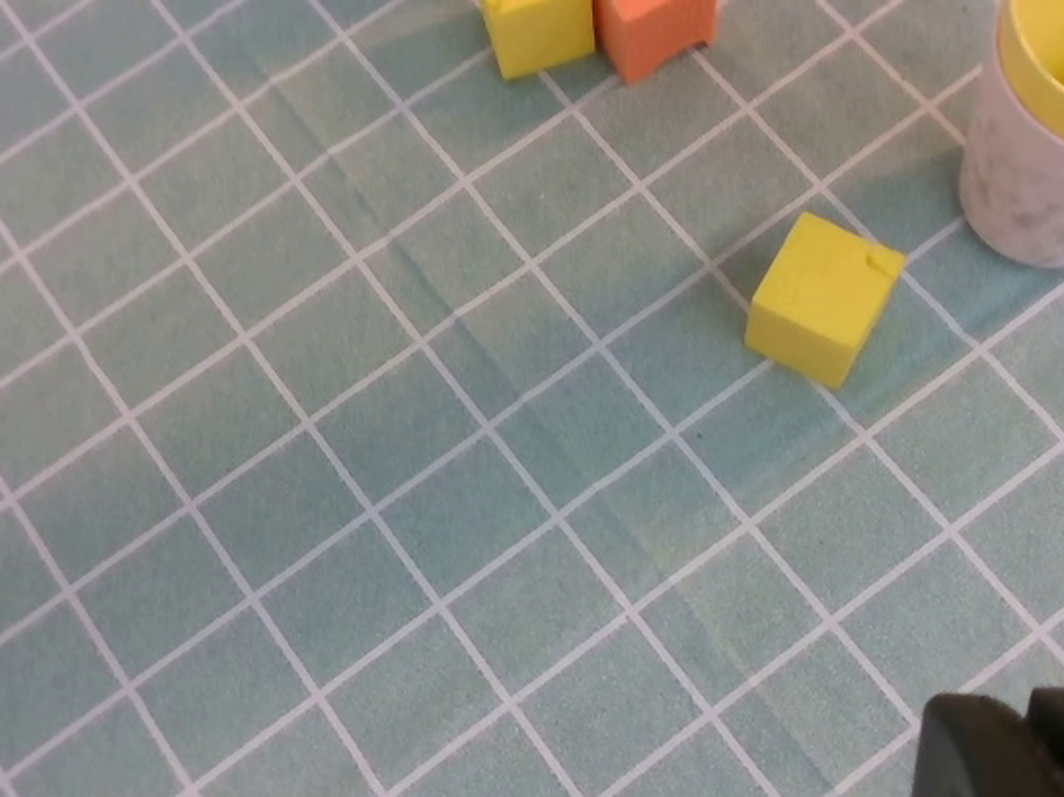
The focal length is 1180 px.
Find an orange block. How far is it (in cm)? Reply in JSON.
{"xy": [642, 34], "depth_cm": 40.2}
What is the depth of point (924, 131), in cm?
41.0
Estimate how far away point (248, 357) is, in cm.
40.9
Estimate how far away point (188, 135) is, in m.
0.436
